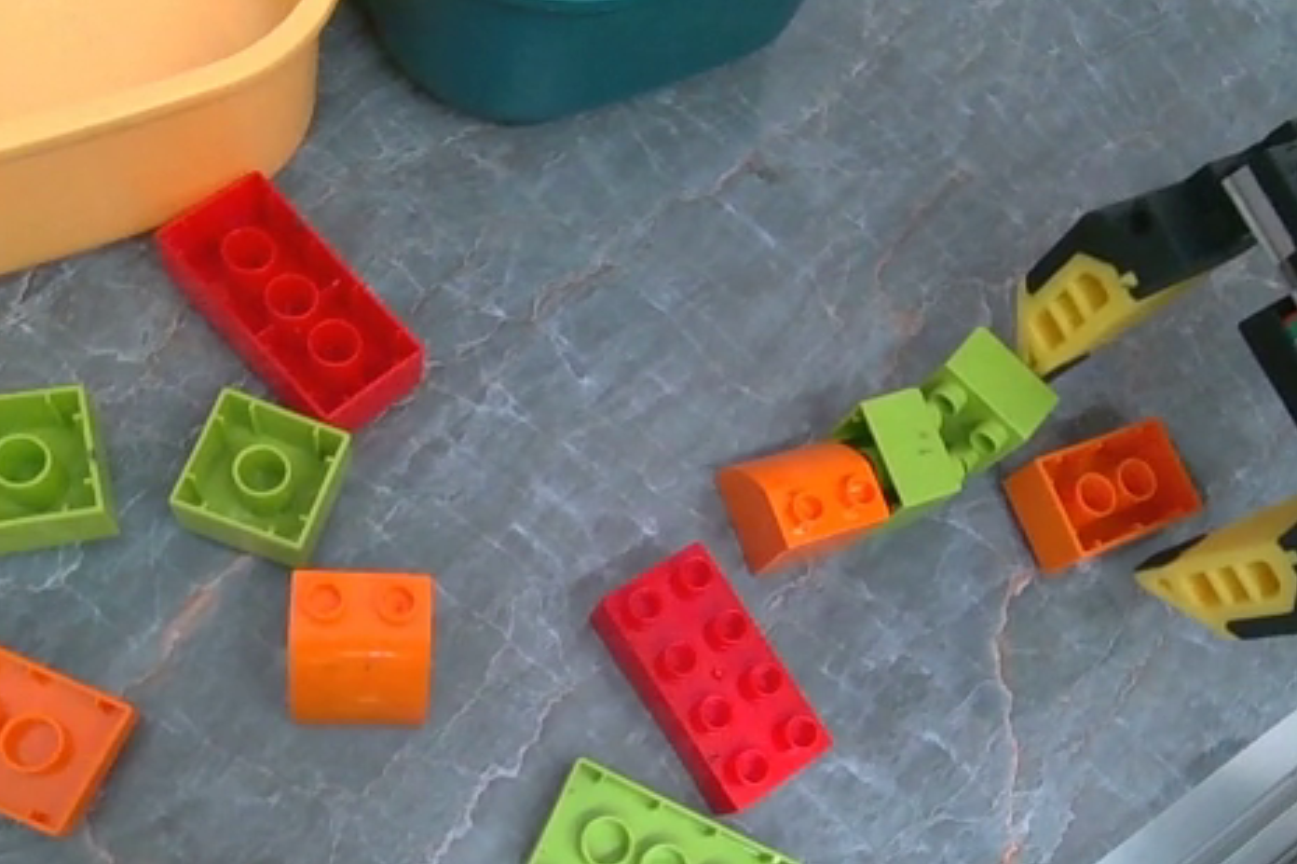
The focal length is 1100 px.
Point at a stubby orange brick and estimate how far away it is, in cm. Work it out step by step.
Position in the image: (361, 641)
Edges: (290, 645), (433, 649)
Size in pixels = sqrt((433 - 290)^2 + (649 - 645)^2) = 143 px
Real size ≈ 3.1 cm
Distance from the camera = focal length * real size / size in pixels = 1100 * 3.1 / 143 = 23.8 cm
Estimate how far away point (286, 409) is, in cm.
26.3
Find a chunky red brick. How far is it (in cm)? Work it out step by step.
Position in the image: (711, 678)
Edges: (641, 575), (780, 784)
Size in pixels = sqrt((780 - 641)^2 + (784 - 575)^2) = 251 px
Real size ≈ 6.3 cm
Distance from the camera = focal length * real size / size in pixels = 1100 * 6.3 / 251 = 27.6 cm
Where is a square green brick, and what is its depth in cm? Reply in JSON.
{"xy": [20, 468], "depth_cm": 25.1}
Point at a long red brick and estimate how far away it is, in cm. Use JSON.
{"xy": [292, 294], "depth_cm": 27.6}
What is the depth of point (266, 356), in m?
0.265
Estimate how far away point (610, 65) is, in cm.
30.1
